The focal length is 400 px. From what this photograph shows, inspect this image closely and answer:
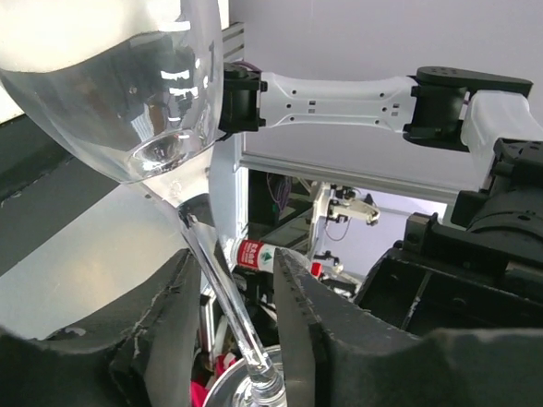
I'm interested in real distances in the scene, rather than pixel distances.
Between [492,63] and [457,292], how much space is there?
2.190 feet

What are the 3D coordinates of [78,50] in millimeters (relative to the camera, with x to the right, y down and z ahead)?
(-43, -34, 86)

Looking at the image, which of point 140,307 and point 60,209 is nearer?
point 140,307

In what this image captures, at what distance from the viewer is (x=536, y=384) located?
3.2 cm

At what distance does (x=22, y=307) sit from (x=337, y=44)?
0.680 metres

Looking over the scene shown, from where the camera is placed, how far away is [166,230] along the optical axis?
0.658 metres

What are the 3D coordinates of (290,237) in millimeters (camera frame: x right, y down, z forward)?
(124, 239, 2831)

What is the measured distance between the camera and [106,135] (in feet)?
0.318

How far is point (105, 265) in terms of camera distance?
509mm

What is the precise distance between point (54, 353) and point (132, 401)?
0.077 ft

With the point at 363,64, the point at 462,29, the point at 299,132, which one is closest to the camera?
the point at 462,29

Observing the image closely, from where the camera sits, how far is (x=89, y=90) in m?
0.090

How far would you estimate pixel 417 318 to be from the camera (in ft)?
0.646

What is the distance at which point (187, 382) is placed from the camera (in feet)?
0.319

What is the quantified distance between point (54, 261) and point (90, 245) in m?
0.059

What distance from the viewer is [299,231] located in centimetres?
277.7

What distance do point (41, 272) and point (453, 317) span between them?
0.386m

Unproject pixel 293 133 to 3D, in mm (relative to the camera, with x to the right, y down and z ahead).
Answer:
(46, -156, 900)

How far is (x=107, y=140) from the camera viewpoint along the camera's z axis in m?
0.098

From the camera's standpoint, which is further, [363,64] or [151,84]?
[363,64]

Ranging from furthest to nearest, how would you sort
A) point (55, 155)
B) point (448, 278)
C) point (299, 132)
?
point (299, 132) > point (55, 155) > point (448, 278)

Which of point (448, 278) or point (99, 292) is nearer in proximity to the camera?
point (448, 278)
